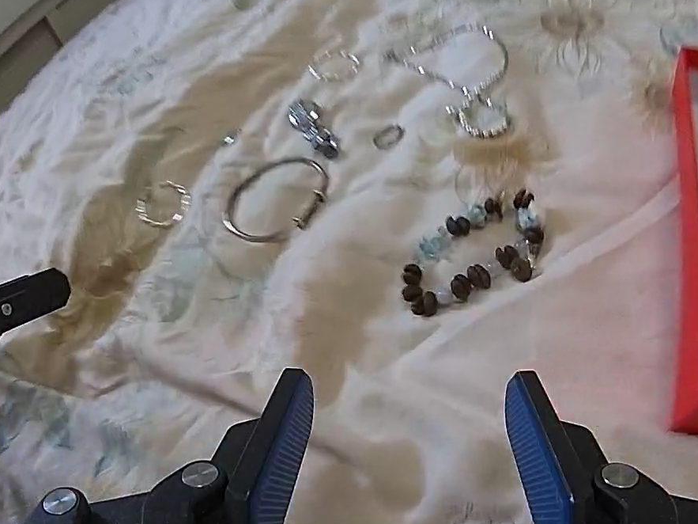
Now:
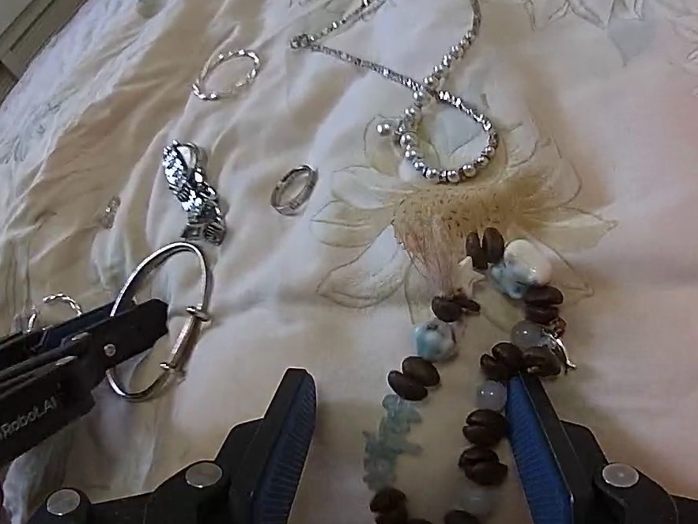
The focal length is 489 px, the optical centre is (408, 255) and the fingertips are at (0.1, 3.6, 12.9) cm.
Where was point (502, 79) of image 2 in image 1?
[515, 95]
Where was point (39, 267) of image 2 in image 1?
[168, 165]
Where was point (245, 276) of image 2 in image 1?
[356, 177]
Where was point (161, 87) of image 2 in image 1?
[279, 64]
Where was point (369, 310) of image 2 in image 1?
[435, 191]
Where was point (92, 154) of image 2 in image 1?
[220, 97]
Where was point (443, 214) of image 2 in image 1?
[479, 150]
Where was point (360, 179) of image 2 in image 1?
[433, 133]
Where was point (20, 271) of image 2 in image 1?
[145, 167]
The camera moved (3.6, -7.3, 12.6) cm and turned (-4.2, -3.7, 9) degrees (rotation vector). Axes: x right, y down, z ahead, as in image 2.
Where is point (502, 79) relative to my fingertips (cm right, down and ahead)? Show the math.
Same point in image 1: (515, 95)
Lens distortion: too large to triangulate
Depth ≈ 15.4 cm
Right of the camera ≈ 3.1 cm
Down from the camera ≈ -5.9 cm
From the fingertips = (right, down, depth) − fingertips = (3.1, -5.9, 15.4) − (0.1, 3.6, 12.9) = (3.0, -9.5, 2.5) cm
Would the fingertips close on that exact spot? no
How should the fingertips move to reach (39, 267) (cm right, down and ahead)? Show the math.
Same point in image 1: (168, 165)
Lens distortion: too large to triangulate
Depth ≈ 22.0 cm
Right of the camera ≈ -21.1 cm
Down from the camera ≈ 0.7 cm
From the fingertips = (right, down, depth) − fingertips = (-21.1, 0.7, 22.0) − (0.1, 3.6, 12.9) = (-21.2, -2.9, 9.1) cm
Would the fingertips close on that exact spot? no
